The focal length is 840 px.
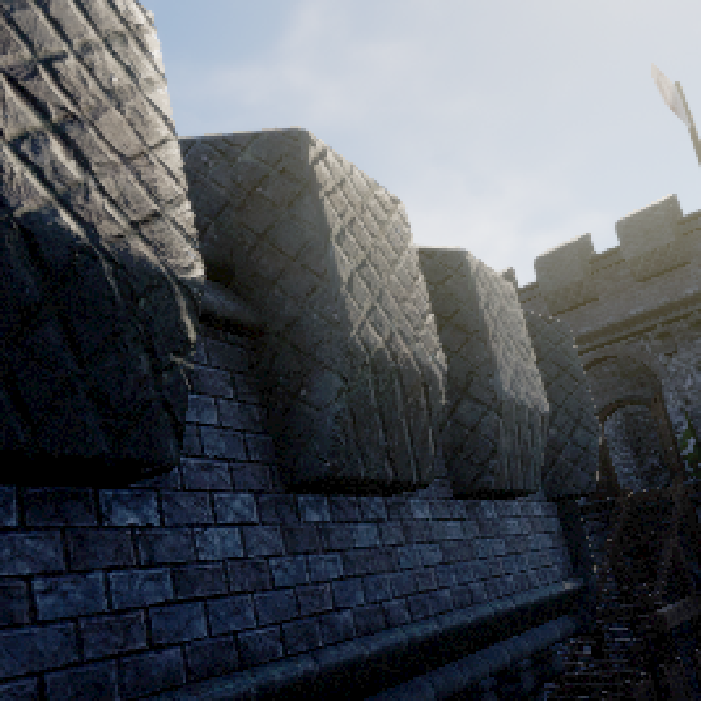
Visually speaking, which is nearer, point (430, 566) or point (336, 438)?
point (336, 438)

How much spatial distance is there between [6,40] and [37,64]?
13cm

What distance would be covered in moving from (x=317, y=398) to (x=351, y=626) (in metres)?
1.22

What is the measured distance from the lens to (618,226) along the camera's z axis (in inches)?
1043

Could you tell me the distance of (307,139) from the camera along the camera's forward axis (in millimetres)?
4427

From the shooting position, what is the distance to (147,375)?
2750mm

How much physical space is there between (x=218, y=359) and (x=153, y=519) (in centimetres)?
104

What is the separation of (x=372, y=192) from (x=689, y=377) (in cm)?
2270

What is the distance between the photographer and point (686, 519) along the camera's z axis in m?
25.0

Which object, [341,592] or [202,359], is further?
[341,592]

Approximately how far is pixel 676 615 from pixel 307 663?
61.2 feet

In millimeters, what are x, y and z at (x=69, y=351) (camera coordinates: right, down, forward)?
(-846, 1, 2411)

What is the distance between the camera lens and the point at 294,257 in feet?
14.1

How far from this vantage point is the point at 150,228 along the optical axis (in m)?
2.79

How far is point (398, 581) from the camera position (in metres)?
5.03

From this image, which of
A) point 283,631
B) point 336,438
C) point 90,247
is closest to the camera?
point 90,247

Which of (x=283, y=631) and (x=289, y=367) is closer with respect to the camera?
(x=283, y=631)

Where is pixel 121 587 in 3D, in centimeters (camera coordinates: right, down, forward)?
(-82, 85, 285)

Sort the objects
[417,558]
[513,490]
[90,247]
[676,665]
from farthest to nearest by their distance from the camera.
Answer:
[676,665] → [513,490] → [417,558] → [90,247]

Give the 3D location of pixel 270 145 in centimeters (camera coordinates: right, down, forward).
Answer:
(-44, -106, 447)

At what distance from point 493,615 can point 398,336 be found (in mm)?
2544

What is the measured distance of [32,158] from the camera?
2.33 metres

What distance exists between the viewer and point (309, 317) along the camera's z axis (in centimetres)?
421
